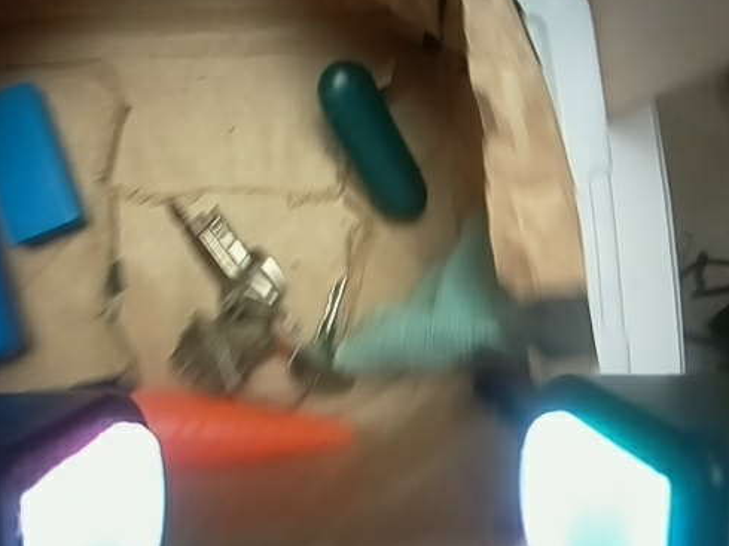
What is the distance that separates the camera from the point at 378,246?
8.78 inches

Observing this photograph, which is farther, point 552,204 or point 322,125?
point 322,125

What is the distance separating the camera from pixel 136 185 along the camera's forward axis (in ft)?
0.667

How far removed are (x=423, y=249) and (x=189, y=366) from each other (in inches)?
4.46

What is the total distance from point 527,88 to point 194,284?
0.496ft

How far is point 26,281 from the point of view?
19.2cm

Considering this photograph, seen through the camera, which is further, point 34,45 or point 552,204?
point 34,45

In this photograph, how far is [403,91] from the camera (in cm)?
22.1

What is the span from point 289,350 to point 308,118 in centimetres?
10.5

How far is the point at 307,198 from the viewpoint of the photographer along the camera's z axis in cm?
22.0

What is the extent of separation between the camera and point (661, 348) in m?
0.246

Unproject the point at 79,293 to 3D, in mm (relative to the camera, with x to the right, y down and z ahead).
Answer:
(-120, 9, 197)

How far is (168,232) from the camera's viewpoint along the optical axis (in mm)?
206

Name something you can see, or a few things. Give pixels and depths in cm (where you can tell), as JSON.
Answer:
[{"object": "dark green capsule", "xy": [374, 139], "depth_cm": 20.3}, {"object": "orange carrot", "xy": [249, 429]}, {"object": "blue cloth", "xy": [433, 317]}]

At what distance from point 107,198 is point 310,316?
10.1cm

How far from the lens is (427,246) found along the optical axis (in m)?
0.225

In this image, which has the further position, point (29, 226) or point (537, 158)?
point (29, 226)

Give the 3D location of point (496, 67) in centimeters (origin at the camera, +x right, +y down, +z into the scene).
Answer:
(3.5, -5.4, 12.8)
